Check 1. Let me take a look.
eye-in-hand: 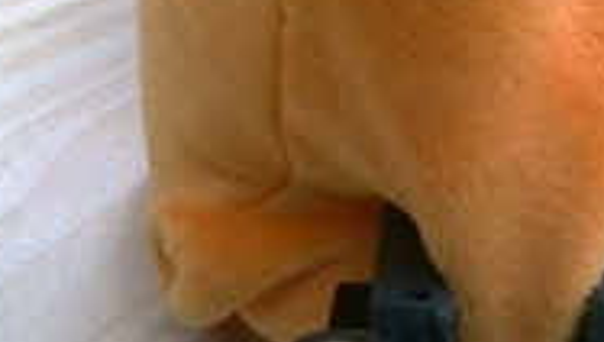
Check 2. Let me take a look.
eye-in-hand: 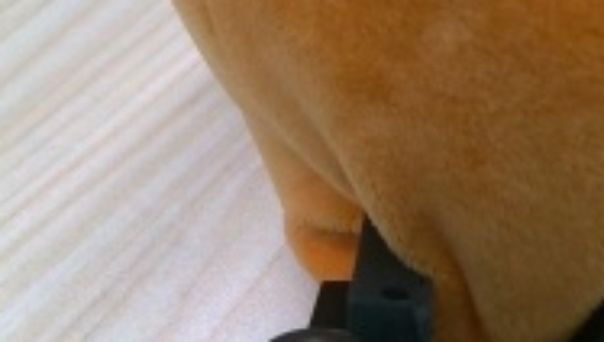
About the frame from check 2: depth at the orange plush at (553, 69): 2.9 inches
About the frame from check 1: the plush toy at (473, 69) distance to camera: 2.7 inches
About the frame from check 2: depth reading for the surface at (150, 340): 5.3 inches
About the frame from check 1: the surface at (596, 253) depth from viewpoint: 2.9 inches
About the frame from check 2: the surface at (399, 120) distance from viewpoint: 2.8 inches
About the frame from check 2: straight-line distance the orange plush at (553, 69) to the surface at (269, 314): 3.1 inches
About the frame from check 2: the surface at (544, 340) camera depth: 3.2 inches
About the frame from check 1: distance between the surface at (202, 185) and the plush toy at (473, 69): 2.0 inches
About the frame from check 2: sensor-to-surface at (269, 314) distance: 5.2 inches
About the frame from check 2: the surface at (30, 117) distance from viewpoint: 7.2 inches
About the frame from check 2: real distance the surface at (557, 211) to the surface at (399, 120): 0.7 inches
